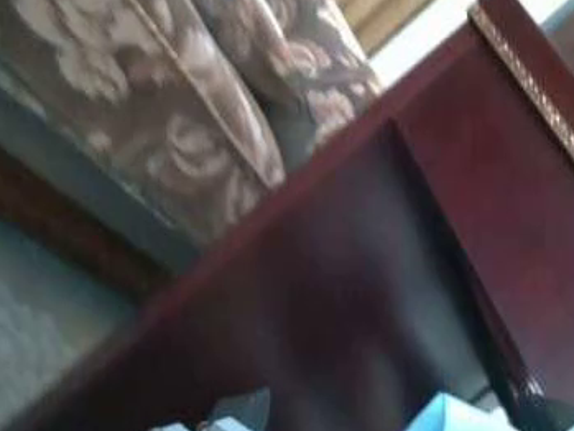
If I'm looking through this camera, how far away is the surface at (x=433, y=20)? About 292.4 centimeters.
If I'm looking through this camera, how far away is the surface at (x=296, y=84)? About 125.7 centimeters.
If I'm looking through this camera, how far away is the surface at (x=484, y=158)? About 53.0 centimeters.
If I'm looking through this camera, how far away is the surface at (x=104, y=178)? About 98.0 centimeters.
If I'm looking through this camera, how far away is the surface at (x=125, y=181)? About 88.8 centimeters.
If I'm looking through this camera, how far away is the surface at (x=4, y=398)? About 88.8 centimeters.
